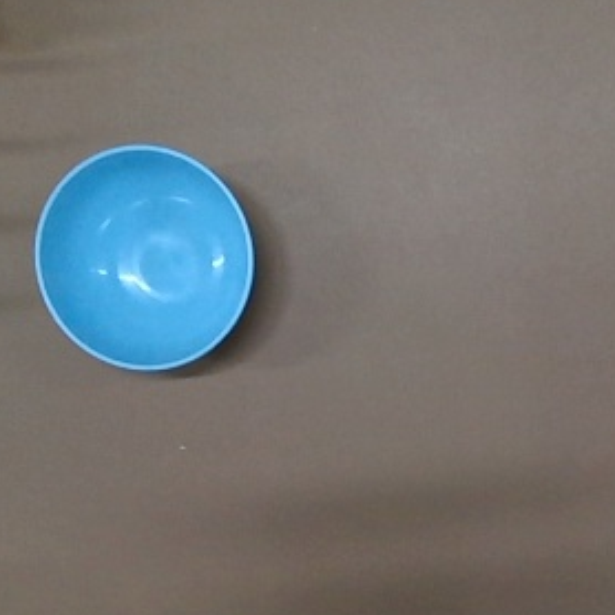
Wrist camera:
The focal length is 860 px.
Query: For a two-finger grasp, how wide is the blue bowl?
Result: 0.129 m
